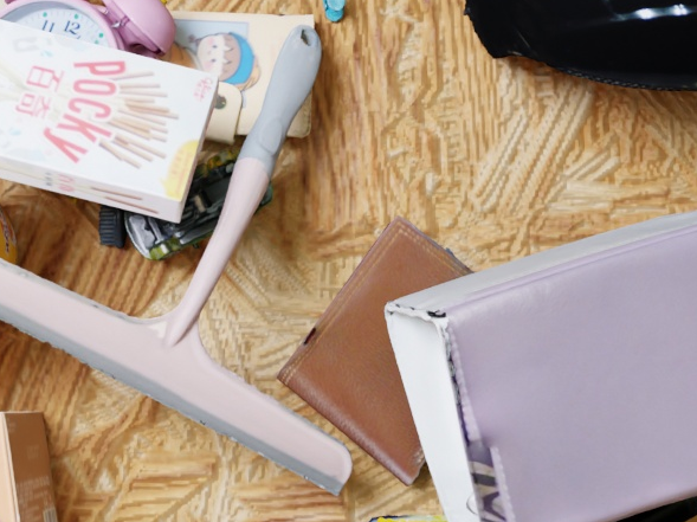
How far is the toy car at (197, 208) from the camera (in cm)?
65.3
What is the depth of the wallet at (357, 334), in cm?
63.4
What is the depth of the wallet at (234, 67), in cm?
67.7
